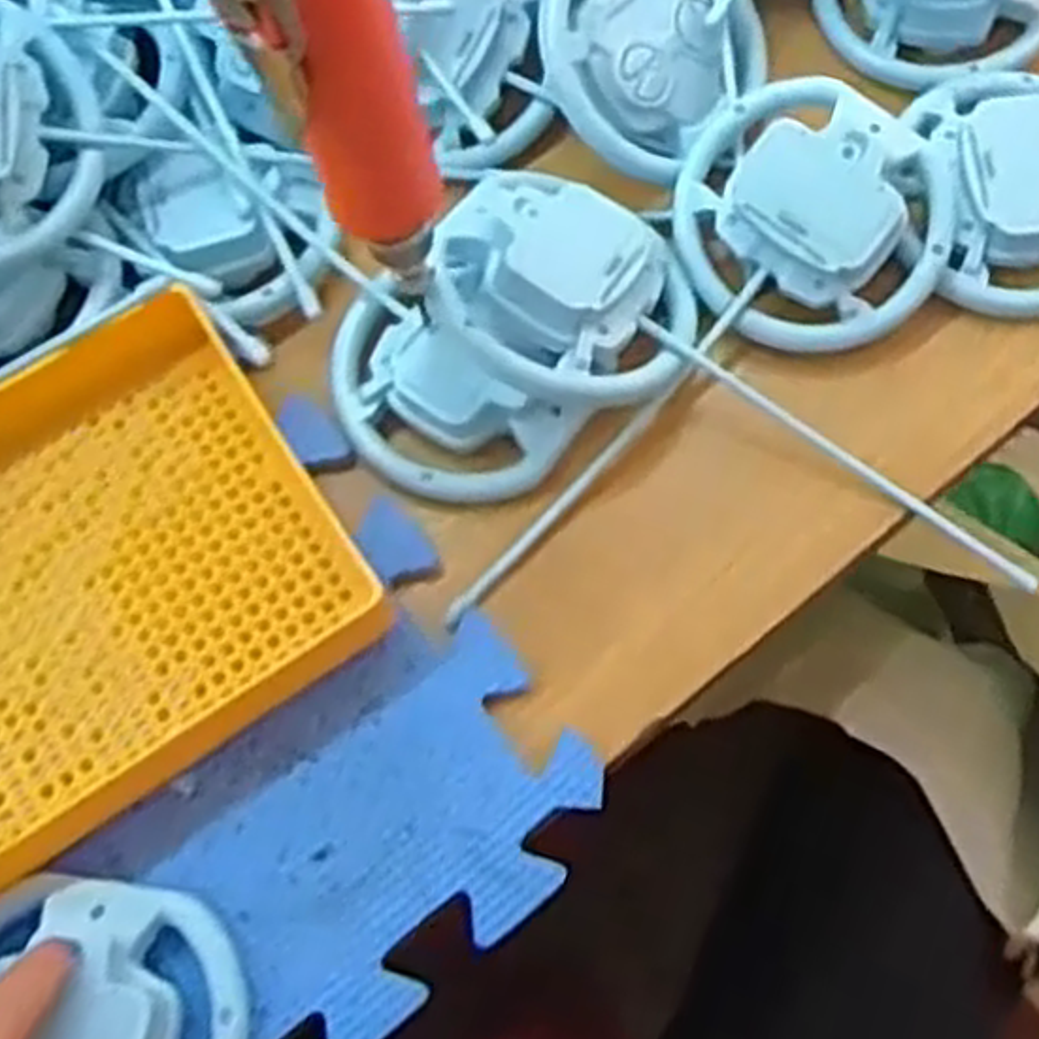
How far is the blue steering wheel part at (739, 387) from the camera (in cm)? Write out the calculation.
Edges: (446, 619), (934, 513)
Physical size: about 18.5 cm
Size in the image = sqrt((934 - 446)^2 + (619 - 513)^2) = 499 px
Focal length: about 1340 px
Distance = focal length * physical size / size in the image = 1340 * 18.5 / 499 = 49.7 cm
